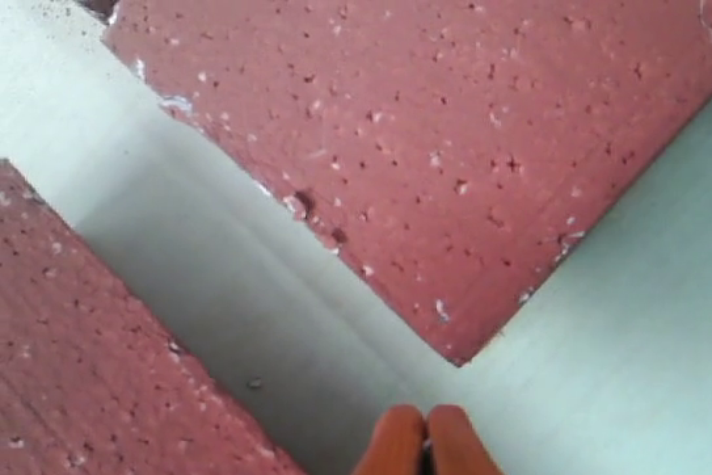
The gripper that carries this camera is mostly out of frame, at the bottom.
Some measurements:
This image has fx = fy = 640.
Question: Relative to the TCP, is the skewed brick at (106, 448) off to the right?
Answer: Nope

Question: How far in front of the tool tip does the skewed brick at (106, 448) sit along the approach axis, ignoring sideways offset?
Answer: Still 0.5 in.

